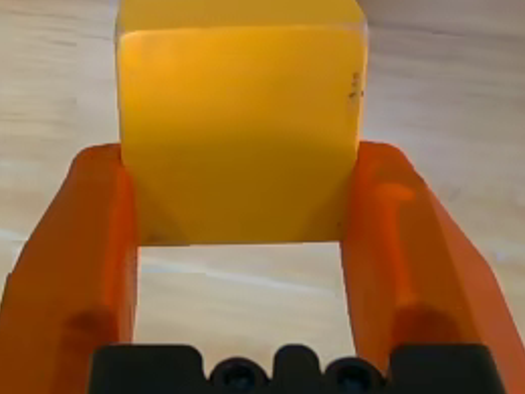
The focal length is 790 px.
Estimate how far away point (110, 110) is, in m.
0.270
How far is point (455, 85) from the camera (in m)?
0.251
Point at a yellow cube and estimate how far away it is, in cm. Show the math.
Pixel: (239, 49)
Edges: (120, 99), (360, 99)
Span in the image = 360 - 120 = 240 px
Physical span ≈ 3.9 cm
Distance = focal length × physical span / span in the image = 790 × 3.9 / 240 = 12.8 cm
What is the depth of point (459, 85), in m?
0.251
